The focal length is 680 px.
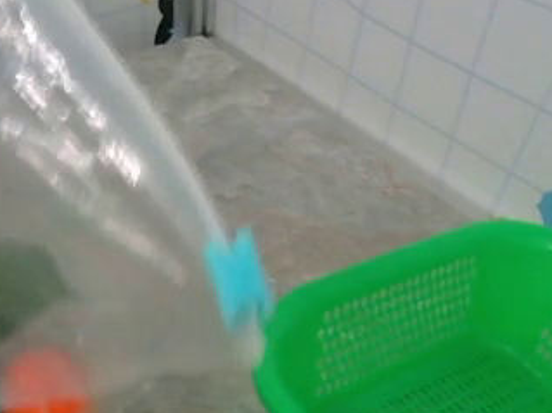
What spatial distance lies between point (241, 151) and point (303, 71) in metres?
0.18

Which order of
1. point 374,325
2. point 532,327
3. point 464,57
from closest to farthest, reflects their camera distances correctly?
point 374,325 → point 532,327 → point 464,57

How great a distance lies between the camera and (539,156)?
0.62 metres

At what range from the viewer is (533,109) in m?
0.61

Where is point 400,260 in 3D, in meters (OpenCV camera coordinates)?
(0.080, 0.035, 0.436)

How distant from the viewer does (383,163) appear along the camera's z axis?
70.4cm

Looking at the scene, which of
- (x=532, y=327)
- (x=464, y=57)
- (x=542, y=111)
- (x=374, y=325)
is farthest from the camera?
(x=464, y=57)

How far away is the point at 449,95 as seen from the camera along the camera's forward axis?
2.218ft

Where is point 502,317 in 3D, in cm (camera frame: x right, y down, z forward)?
(16.8, 8.2, 49.7)

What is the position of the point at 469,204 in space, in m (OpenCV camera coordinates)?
(0.193, -0.001, 0.678)

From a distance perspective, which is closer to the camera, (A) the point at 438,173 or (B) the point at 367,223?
(B) the point at 367,223

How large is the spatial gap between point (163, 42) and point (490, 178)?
19.57 inches

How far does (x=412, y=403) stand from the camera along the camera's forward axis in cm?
45.8

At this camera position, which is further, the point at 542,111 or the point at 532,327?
the point at 542,111

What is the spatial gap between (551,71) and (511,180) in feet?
0.37

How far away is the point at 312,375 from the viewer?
0.43 metres

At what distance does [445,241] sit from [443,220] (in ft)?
0.61

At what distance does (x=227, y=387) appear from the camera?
1.513ft

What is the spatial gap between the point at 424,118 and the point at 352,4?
0.479 feet

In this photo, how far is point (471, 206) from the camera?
0.68 m

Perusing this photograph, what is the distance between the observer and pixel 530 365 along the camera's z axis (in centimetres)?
49.3

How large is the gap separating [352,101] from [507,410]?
0.42 metres

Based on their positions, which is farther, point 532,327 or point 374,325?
point 532,327
